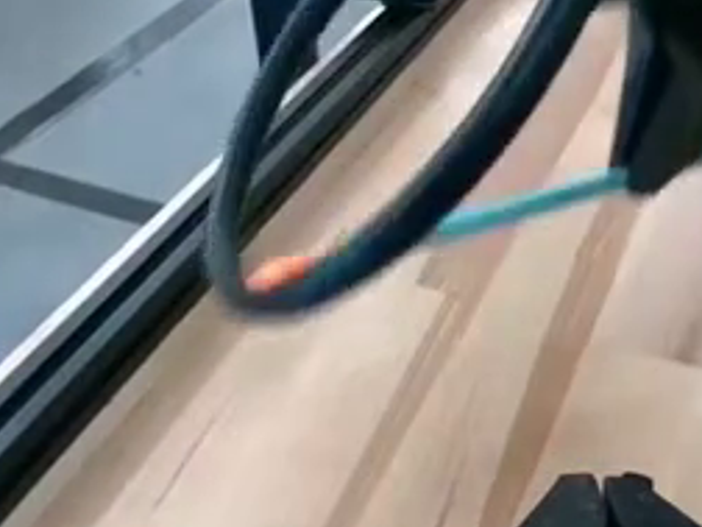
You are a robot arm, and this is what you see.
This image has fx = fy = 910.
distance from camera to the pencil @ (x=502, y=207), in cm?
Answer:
34.6 centimeters.
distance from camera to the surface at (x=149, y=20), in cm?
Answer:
260.9 centimeters.
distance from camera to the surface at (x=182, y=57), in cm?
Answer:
245.1 centimeters.
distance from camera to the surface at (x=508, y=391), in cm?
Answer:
30.0 centimeters.
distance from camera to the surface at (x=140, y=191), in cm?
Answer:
200.4 centimeters.
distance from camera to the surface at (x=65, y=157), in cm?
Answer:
212.4 centimeters.
